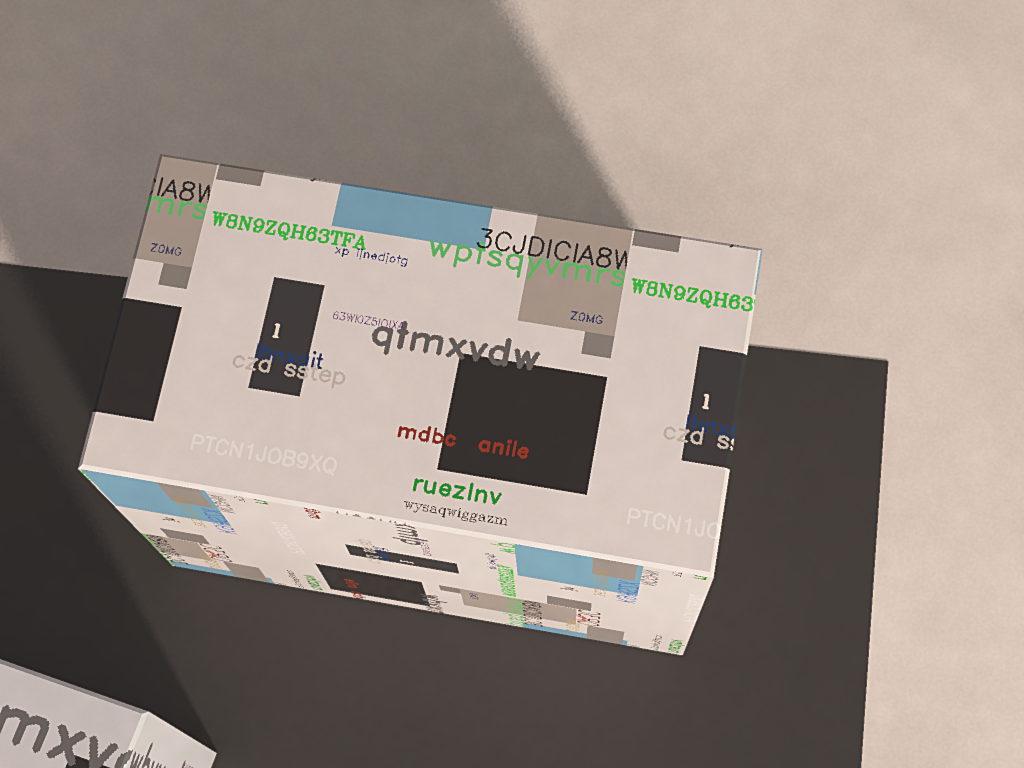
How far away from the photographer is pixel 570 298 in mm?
350

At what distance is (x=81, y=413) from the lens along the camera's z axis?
1.442 feet

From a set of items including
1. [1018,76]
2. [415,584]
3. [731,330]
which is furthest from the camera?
[1018,76]

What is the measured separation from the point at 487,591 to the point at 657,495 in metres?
0.06

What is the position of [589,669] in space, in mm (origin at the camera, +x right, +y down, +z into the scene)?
(18, 65, 418)

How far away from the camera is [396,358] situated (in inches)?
13.67

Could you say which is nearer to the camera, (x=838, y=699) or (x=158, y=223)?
(x=158, y=223)

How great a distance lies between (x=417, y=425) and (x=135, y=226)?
0.14m

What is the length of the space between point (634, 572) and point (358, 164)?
6.29 inches

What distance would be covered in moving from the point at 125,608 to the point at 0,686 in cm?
8.1

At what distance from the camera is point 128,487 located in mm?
351

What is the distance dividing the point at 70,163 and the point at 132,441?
140 mm

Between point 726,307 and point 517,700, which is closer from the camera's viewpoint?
point 726,307

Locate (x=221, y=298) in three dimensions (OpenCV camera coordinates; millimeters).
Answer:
(-56, -16, 352)

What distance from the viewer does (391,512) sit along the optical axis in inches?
13.31

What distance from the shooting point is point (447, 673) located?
418 millimetres

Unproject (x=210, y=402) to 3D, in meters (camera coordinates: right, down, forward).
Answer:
(-0.057, 0.004, 0.345)

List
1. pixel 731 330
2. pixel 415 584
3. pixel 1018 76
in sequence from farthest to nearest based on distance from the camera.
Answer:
1. pixel 1018 76
2. pixel 415 584
3. pixel 731 330

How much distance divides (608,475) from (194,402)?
8.0cm

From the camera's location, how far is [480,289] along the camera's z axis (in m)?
0.35

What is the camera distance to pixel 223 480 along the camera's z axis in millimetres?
341

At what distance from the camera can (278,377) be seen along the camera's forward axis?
347 millimetres

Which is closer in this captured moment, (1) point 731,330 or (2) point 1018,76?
(1) point 731,330
